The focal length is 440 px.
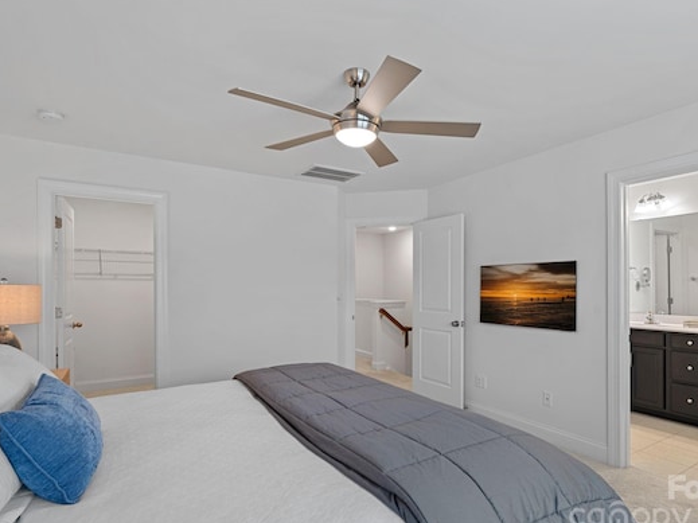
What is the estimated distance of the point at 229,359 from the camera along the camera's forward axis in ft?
13.6

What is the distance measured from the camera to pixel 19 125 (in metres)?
3.17

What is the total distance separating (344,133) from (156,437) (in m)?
1.58

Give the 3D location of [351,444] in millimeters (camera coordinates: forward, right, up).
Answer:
(1598, 13, -674)

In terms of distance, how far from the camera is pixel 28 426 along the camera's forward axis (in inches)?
52.6

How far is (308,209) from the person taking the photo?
4638 millimetres

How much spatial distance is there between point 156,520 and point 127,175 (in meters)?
3.23

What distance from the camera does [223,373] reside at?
13.5 ft

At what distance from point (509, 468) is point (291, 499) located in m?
0.72

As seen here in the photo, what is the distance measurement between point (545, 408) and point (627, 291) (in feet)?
3.87

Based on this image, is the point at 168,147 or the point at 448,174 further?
the point at 448,174

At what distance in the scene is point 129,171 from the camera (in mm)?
3804

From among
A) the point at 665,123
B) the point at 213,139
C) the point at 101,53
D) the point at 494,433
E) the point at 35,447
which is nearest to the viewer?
the point at 35,447

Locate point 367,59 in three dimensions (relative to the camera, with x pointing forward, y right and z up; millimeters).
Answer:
(2114, 96, 974)

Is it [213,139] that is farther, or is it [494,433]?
[213,139]

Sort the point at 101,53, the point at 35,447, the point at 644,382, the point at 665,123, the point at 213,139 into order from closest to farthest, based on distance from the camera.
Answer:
the point at 35,447 < the point at 101,53 < the point at 665,123 < the point at 213,139 < the point at 644,382

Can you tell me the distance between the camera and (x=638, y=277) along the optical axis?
15.0ft

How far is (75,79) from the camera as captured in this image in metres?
2.45

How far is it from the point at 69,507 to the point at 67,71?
2093 mm

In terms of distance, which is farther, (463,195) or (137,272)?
(137,272)

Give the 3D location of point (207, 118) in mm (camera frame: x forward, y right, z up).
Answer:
(2952, -923, 939)

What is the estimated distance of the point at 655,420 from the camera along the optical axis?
3895mm

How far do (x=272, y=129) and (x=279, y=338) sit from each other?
214 cm
